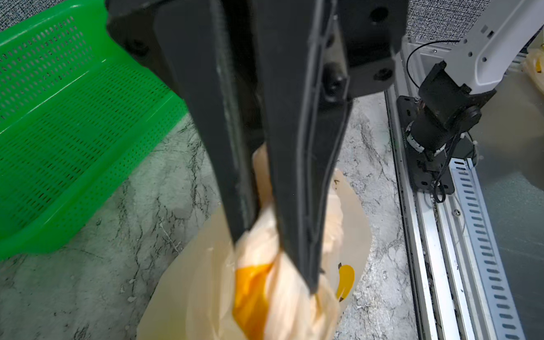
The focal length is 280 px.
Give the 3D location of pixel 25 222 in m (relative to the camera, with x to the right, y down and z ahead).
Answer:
(-0.301, 0.059, 0.359)

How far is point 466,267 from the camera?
384 mm

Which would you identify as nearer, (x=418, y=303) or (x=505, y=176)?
(x=418, y=303)

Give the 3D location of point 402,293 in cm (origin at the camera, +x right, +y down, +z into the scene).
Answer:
(17.1, 14.9, 36.3)

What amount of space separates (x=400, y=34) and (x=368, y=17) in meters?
0.02

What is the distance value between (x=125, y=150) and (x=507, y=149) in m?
0.64

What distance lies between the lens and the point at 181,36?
0.257ft

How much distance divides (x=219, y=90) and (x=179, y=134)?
0.39 meters

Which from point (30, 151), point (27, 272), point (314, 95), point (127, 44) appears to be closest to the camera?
point (314, 95)

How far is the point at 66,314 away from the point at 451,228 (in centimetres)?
50.4

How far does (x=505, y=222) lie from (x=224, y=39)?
0.53 metres

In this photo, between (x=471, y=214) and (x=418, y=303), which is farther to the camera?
(x=471, y=214)

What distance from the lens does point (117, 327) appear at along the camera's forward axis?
31.8cm

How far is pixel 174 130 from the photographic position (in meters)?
0.45

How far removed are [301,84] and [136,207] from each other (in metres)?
0.37

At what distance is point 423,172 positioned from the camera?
1.453 feet

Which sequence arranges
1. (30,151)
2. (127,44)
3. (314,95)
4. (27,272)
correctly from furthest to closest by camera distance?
(30,151), (27,272), (127,44), (314,95)

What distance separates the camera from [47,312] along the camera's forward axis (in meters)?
0.32

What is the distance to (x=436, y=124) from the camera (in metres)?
0.41

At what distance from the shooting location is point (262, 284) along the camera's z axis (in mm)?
71

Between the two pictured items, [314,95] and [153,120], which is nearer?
[314,95]

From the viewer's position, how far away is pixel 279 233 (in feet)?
0.24

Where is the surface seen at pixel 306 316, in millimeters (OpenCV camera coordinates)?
(9, 34, 71)
